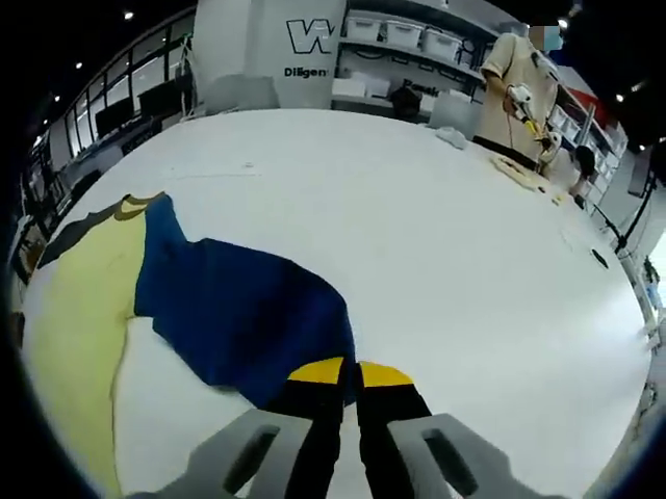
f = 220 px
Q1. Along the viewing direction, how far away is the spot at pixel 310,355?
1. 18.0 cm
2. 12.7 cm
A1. 2.

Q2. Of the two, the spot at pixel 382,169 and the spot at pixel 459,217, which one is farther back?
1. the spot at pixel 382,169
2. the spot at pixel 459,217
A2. 1.

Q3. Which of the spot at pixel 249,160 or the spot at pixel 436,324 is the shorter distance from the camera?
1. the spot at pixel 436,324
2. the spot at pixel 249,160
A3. 1.

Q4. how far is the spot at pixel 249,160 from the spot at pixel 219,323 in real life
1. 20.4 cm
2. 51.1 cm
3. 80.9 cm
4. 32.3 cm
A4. 4.

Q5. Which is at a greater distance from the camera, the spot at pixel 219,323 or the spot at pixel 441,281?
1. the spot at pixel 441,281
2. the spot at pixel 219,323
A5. 1.

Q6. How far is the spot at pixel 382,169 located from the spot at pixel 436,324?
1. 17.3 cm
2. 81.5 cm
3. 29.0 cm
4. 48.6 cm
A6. 3.

